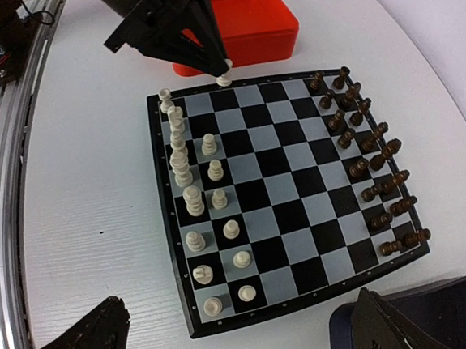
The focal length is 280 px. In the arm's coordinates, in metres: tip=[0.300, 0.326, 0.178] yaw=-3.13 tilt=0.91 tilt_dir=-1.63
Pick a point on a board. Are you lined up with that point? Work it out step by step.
Board: at (272, 164)
Going straight down, the gripper lands at: (225, 303)
Gap right in the image ~ 0.051 m
Gap up in the image ~ 0.143 m
Image right, in the arm's axes = (cos(yaw), sin(yaw)) = (cos(-3.13), sin(-3.13)) = (-1.000, -0.012)
Image up, in the arm's axes = (-sin(yaw), cos(yaw)) = (0.012, -1.000)
Move = gap right * image right + gap up * image up = 0.051 * (-1.000, -0.012) + 0.143 * (0.012, -1.000) = (-0.049, -0.144) m
Goal = tip + move = (0.300, 0.326) + (-0.049, -0.144) = (0.251, 0.182) m
Distance to move = sqrt((-0.049)**2 + (-0.144)**2) = 0.152 m
Lined up (within 0.02 m)? 0.152 >= 0.02, so no
